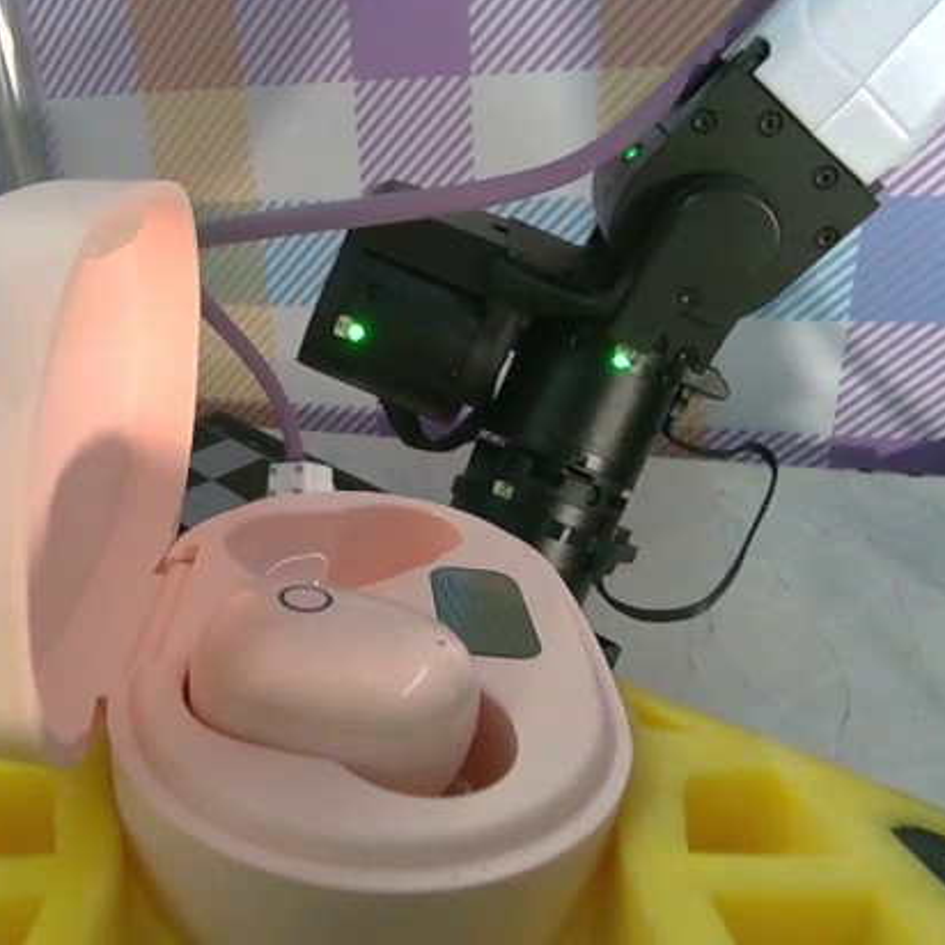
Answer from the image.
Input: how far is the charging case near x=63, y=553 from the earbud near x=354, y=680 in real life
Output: Best guess: 3.1 cm.
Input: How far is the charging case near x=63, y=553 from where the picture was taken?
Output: 7.9 cm or so.
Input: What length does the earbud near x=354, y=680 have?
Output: It's about 2.1 cm long.
